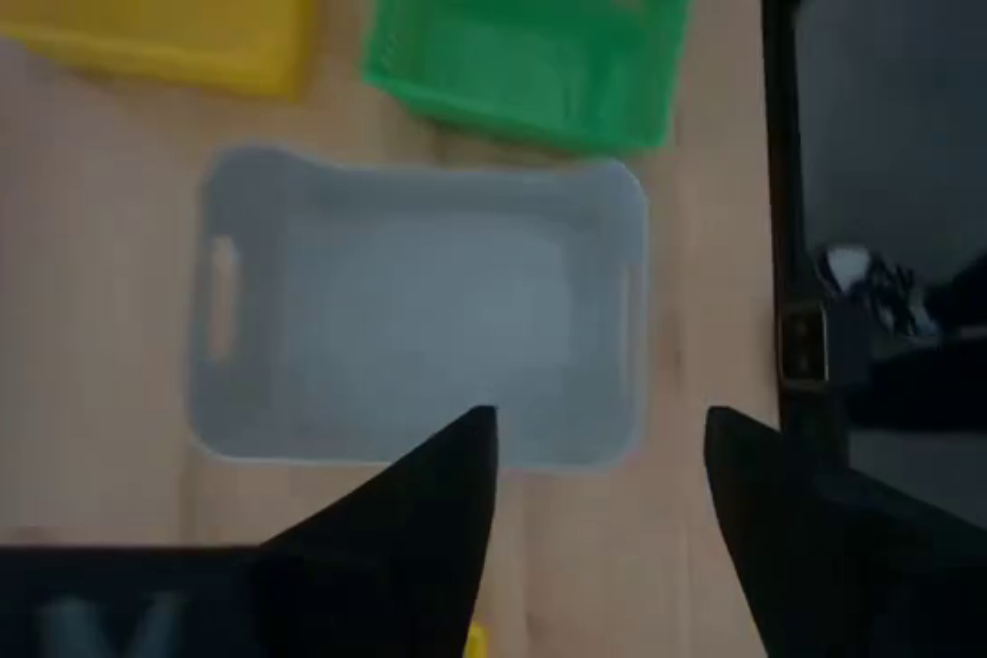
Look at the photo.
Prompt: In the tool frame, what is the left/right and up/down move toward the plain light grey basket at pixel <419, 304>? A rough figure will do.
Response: left by 9cm; down by 4cm

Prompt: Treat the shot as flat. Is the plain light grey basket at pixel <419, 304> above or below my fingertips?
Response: above

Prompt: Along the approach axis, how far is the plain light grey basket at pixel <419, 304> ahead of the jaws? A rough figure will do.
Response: 22cm

